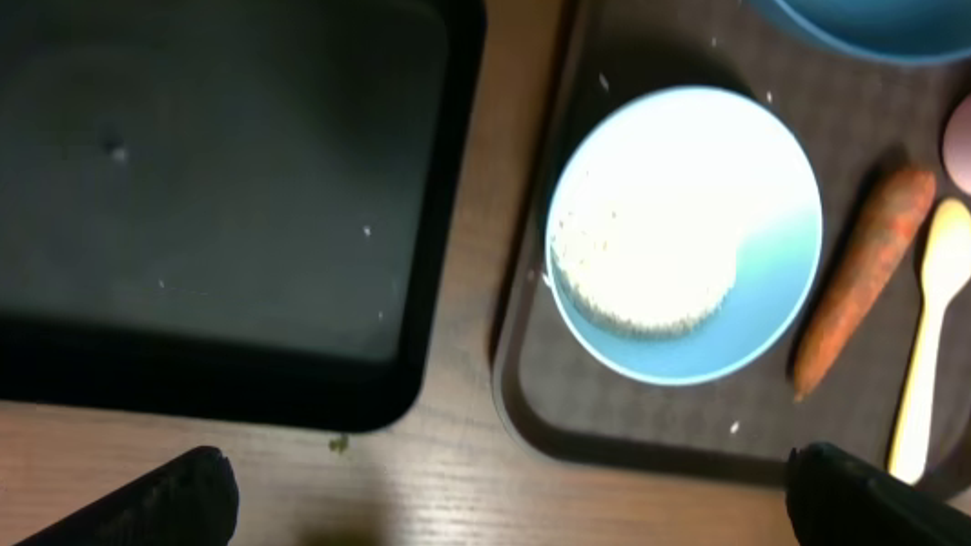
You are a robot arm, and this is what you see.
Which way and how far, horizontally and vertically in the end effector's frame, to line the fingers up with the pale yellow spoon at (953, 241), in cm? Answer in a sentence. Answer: Go 23.5 centimetres right and 5.1 centimetres down.
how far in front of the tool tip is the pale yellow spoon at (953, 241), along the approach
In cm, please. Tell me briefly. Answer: Roughly 21.3 centimetres.
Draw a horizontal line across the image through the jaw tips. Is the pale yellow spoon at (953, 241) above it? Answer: Yes.
